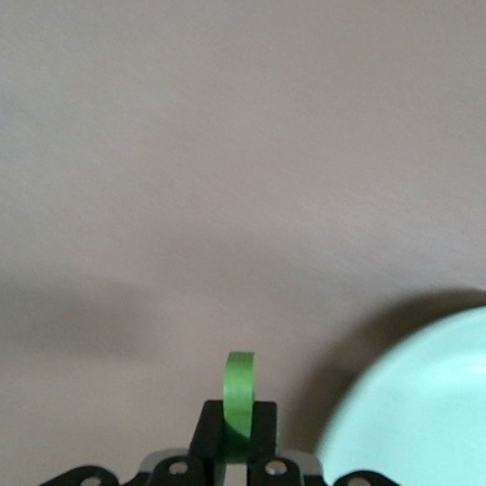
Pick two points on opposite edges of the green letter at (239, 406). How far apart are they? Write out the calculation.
Actual span ~ 3.1 cm
Edges: (239, 352), (239, 463)
Span in pixels = 463 - 352 = 111 px
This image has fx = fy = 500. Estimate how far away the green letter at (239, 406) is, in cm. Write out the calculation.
Depth = focal length * actual span / span in pixels = 500 * 3.1 / 111 = 14.0 cm
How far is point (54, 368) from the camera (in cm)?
22.5
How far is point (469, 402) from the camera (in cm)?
25.4
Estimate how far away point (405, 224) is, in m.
0.246
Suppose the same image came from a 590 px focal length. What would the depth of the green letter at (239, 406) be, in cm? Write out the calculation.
Depth = focal length * actual span / span in pixels = 590 * 3.1 / 111 = 16.5 cm
